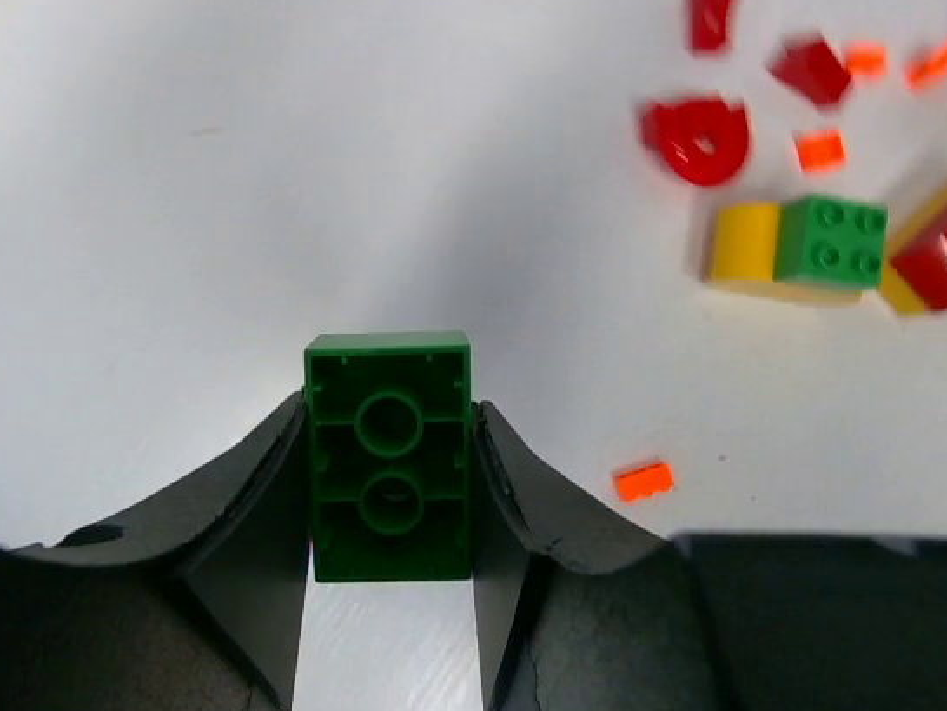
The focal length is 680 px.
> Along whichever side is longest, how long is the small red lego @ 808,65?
Probably 37mm.
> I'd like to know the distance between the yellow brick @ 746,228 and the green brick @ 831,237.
Roughly 34mm.
